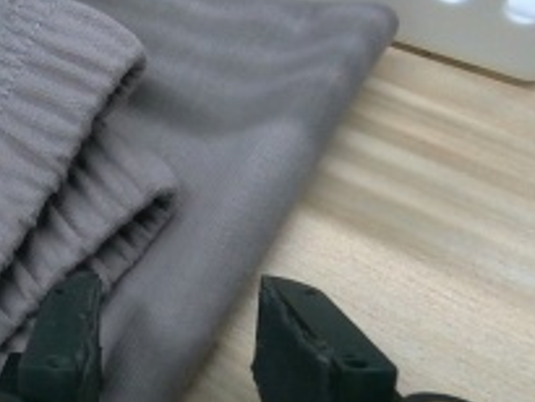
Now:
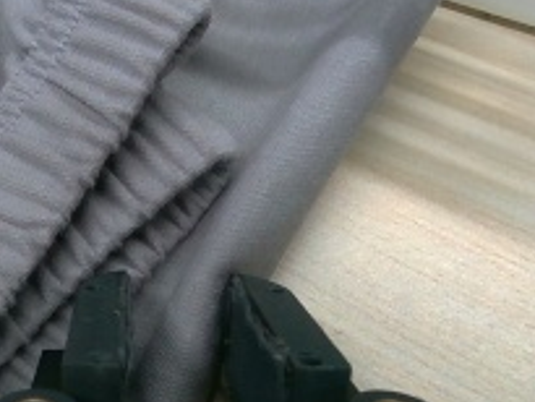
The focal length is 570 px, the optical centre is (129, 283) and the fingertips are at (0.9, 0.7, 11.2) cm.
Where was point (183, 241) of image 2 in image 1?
[129, 272]
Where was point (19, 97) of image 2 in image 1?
out of view
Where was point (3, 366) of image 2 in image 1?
out of view
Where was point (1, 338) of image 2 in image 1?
out of view
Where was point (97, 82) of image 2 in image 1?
[38, 126]
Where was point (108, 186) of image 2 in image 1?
[52, 223]
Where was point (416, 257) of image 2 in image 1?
[352, 292]
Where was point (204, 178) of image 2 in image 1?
[148, 212]
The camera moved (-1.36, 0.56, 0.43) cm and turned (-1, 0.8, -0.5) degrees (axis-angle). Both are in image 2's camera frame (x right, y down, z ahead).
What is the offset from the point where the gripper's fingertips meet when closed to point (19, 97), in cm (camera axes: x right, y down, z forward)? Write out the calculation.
In image 1: out of view, so can't triangulate
Depth by eye ≈ 11.5 cm
Right of the camera = (x - centre x) × depth / focal length = (19 - 129) × 11.5 / 570 = -2.2 cm
Down from the camera = (y - centre y) × depth / focal length = (97 - 283) × 11.5 / 570 = -3.8 cm
Offset = (right, down, depth) - fingertips = (-2.2, -3.8, 11.5) - (0.9, 0.7, 11.2) = (-3.1, -4.5, 0.3) cm
Between the fingers? no
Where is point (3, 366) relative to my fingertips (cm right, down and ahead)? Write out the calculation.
In image 1: out of view, so can't triangulate
Depth by eye ≈ 10.1 cm
Right of the camera = (x - centre x) × depth / focal length = (3 - 129) × 10.1 / 570 = -2.2 cm
Down from the camera = (y - centre y) × depth / focal length = (366 - 283) × 10.1 / 570 = 1.5 cm
Offset = (right, down, depth) - fingertips = (-2.2, 1.5, 10.1) - (0.9, 0.7, 11.2) = (-3.1, 0.8, -1.1) cm
Between the fingers? maybe
